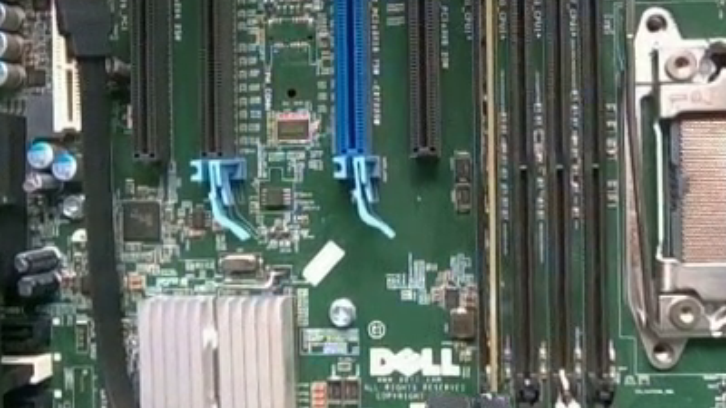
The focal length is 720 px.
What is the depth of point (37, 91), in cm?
21.8
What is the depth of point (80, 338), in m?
0.218
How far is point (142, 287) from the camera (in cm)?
21.6
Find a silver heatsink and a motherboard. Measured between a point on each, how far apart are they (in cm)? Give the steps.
Silver heatsink: at (216, 356), depth ≈ 20.7 cm
Motherboard: at (516, 89), depth ≈ 20.5 cm
Gap in the image plane ≈ 11.6 cm
Depth gap = 20.7 − 20.5 = 0.2 cm
Distance = √(gap in the image plane² + depth gap²) = √(11.6² + 0.2²) = 11.6 cm
